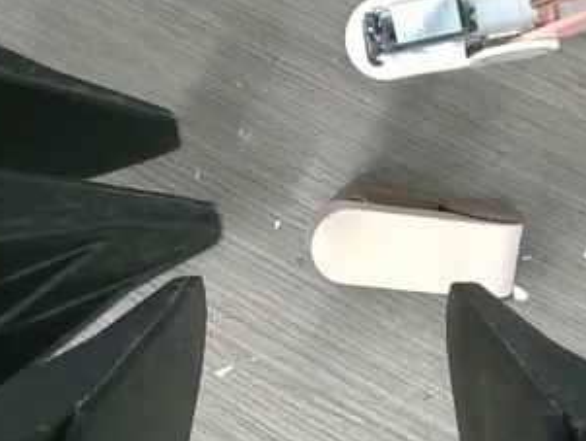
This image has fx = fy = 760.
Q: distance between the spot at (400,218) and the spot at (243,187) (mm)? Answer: 77
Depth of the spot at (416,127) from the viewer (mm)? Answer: 252
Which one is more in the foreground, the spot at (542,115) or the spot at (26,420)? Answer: spot at (26,420)
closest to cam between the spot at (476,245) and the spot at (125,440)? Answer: spot at (125,440)
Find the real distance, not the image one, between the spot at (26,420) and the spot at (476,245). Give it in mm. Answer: 159
